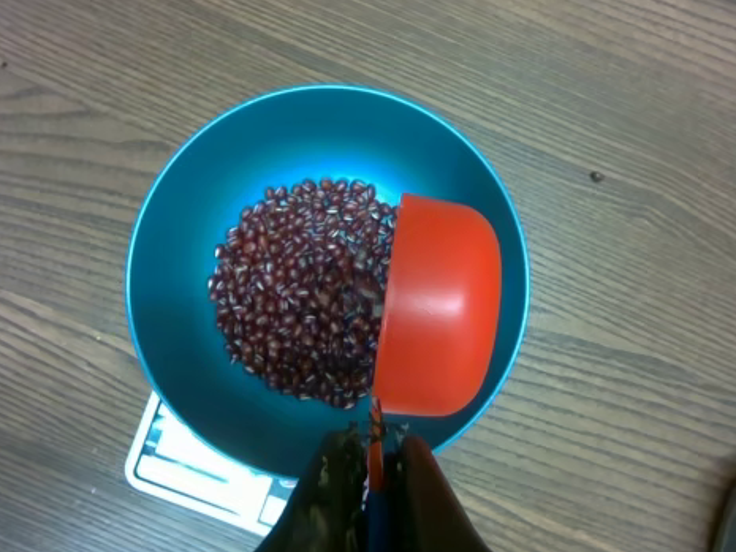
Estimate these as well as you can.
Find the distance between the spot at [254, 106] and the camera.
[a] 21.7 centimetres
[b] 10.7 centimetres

[a]

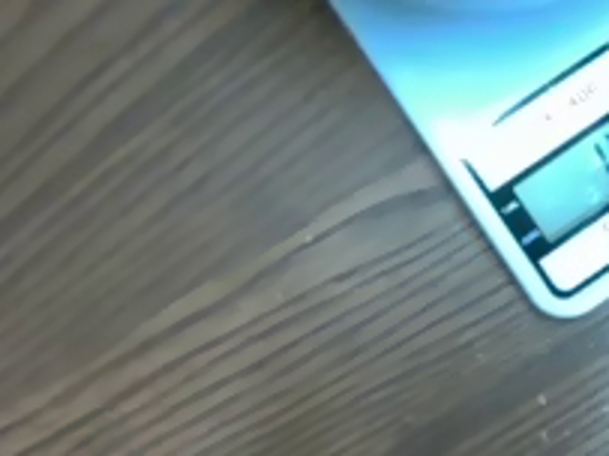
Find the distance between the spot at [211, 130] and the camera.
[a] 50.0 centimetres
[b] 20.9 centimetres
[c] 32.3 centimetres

[c]

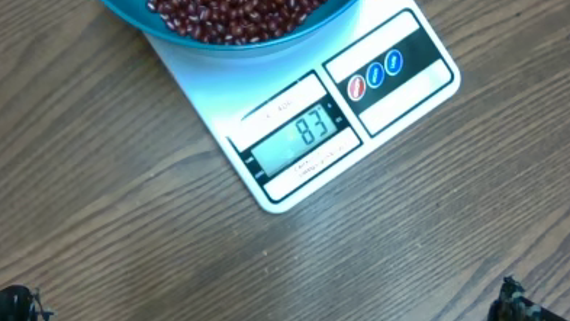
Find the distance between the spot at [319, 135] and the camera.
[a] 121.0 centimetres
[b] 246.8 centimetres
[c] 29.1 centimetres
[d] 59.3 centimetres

[c]

